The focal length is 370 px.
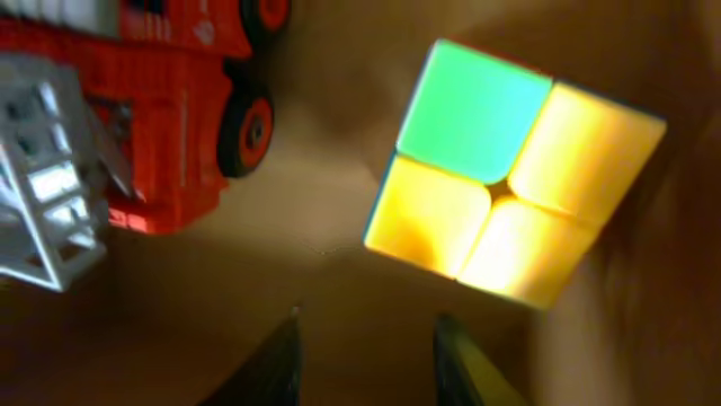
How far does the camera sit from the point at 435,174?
85mm

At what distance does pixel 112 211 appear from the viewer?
0.295 ft

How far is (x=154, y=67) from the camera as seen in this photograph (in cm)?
8.2

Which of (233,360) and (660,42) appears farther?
(233,360)

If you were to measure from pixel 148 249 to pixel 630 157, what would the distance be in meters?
0.177

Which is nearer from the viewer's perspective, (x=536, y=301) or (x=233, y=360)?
(x=536, y=301)

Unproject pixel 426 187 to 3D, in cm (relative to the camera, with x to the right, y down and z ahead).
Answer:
(1.6, -0.3, 8.7)

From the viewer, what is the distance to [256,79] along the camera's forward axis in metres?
0.121

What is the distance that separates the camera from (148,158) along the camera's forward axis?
0.090 metres

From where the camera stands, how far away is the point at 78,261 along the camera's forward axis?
7.6 cm

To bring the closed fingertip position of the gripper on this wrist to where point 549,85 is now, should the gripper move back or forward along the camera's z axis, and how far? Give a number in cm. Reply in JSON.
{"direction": "back", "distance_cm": 2.0}

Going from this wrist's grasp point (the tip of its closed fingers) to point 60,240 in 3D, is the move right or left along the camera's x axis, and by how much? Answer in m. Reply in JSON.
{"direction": "left", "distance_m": 0.059}

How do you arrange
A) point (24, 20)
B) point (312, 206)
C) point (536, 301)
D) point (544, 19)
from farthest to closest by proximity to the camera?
point (312, 206) > point (544, 19) > point (536, 301) > point (24, 20)

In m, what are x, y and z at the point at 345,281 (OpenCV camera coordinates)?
(-0.005, 0.033, 0.153)

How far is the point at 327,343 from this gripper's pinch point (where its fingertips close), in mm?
77

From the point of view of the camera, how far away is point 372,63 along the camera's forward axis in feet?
0.406

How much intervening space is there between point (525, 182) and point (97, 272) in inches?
6.87

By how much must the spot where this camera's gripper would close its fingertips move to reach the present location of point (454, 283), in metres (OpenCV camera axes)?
(0.039, -0.002, 0.051)

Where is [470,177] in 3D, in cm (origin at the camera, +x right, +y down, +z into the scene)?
(2.6, -0.6, 8.4)

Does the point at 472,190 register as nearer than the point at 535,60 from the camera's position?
Yes

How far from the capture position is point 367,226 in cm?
9.4

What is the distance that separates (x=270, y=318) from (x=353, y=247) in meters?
0.054

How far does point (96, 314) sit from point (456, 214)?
16.7cm

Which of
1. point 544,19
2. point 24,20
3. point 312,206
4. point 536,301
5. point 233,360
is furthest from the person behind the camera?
point 233,360

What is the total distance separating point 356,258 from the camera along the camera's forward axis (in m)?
0.149

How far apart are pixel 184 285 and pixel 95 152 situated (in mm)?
106
